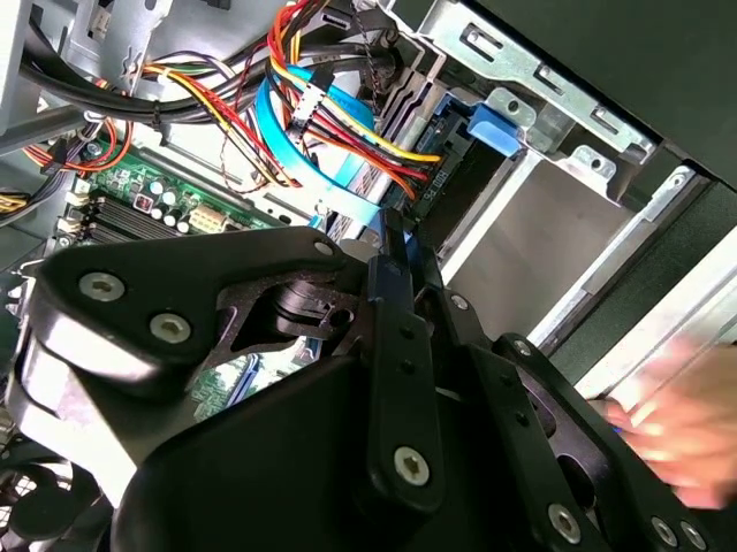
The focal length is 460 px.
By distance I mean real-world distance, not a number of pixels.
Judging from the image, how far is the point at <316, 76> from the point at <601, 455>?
It comes to 0.122 metres.

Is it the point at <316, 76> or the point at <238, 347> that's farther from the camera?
The point at <316, 76> is farther.

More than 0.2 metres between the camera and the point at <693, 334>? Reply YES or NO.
YES

